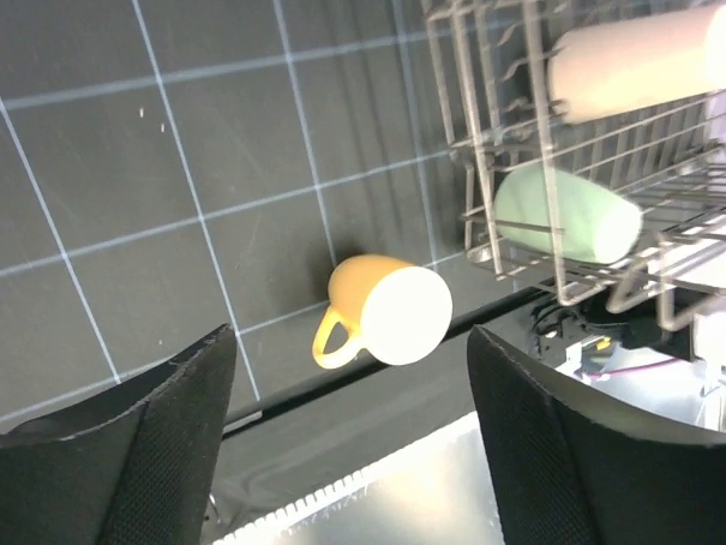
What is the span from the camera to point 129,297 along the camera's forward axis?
37.9 cm

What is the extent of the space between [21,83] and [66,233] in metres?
0.106

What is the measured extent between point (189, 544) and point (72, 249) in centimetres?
31.8

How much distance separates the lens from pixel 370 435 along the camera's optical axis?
1.669ft

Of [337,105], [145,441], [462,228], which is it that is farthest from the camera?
[462,228]

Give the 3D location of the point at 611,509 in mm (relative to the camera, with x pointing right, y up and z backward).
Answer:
(36, -34, -66)

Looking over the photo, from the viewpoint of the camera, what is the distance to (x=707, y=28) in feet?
1.138

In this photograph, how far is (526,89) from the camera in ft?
1.633

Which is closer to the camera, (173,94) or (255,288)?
(173,94)

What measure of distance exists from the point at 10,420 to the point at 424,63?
465 mm

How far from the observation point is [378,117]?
0.436 meters

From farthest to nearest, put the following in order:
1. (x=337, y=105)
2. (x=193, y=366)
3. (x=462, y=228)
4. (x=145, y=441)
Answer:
(x=462, y=228), (x=337, y=105), (x=193, y=366), (x=145, y=441)

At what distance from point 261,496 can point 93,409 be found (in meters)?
0.437

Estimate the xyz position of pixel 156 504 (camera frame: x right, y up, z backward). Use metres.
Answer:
(-0.040, -0.045, -0.089)

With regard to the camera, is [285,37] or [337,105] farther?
[337,105]

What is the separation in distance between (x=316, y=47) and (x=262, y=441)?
0.365 m

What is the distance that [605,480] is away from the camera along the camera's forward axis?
68mm

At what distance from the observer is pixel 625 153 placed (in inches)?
21.38

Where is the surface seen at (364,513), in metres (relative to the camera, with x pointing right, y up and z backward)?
(0.001, -0.274, -0.529)

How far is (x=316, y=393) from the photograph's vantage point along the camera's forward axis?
48.1cm

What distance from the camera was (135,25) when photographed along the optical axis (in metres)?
0.341

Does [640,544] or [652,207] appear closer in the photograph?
[640,544]

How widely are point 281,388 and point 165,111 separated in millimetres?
265
